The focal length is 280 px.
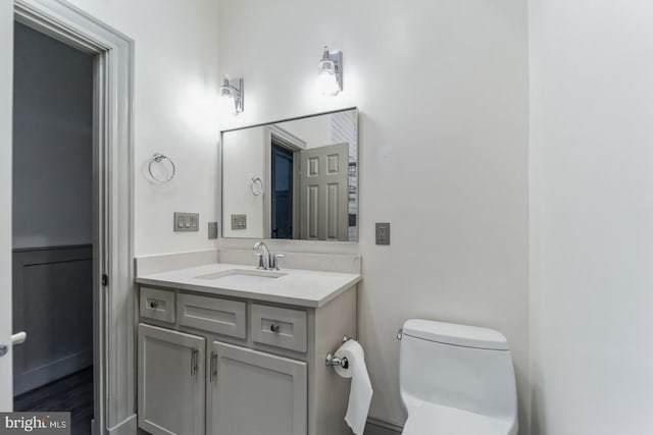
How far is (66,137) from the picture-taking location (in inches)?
83.6

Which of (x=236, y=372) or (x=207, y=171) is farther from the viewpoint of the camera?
(x=207, y=171)

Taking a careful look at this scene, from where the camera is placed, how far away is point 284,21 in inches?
70.8

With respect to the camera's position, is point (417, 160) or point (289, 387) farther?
point (417, 160)

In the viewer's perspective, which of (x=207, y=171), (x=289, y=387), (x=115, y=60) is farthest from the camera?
(x=207, y=171)

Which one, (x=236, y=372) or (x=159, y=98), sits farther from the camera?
(x=159, y=98)

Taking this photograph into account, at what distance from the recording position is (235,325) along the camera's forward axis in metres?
1.25

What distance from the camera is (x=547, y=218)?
100 cm

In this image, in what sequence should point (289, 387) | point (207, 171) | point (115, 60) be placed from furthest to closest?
point (207, 171), point (115, 60), point (289, 387)

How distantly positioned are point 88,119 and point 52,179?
0.55m

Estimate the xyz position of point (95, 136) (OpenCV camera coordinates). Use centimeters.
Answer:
(-115, -41, 141)

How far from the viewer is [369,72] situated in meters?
1.56

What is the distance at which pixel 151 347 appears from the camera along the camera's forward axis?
4.73ft

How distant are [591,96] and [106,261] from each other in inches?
75.7

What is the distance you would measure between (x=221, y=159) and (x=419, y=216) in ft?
4.56

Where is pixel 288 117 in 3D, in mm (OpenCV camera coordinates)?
(-242, -631, 1786)

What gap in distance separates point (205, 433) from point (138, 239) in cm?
99

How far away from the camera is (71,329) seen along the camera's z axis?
211 centimetres

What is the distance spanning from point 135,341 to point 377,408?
1.33m

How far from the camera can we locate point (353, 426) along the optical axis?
3.76ft

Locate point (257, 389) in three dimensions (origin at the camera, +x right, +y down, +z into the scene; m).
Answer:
(-0.29, 0.73, 1.20)

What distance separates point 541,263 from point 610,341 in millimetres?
584

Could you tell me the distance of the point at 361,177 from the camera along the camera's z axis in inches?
62.2
